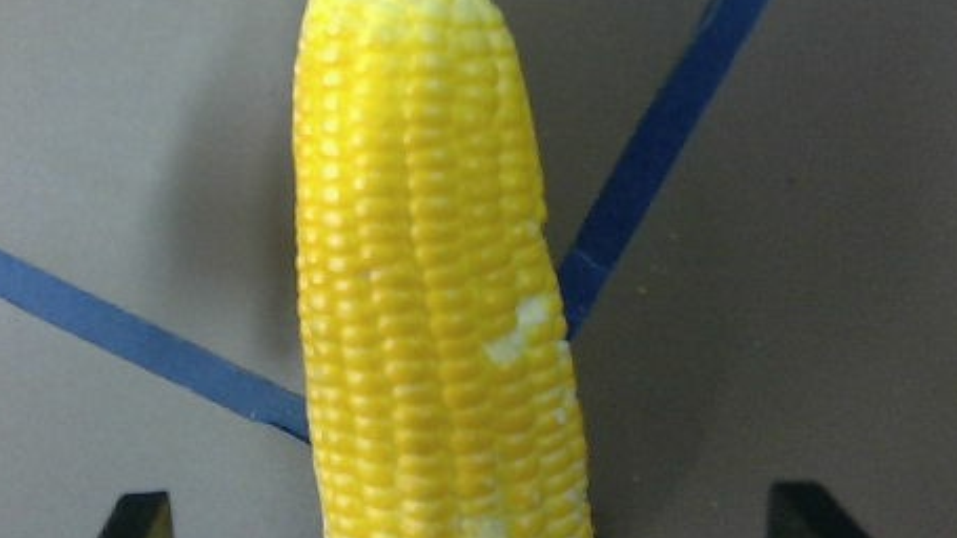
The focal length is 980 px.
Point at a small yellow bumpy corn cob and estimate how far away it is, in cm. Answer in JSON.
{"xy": [444, 408], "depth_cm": 15.7}
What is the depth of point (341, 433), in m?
0.16
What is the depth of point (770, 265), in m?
0.20
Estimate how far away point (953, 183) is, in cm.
19.5
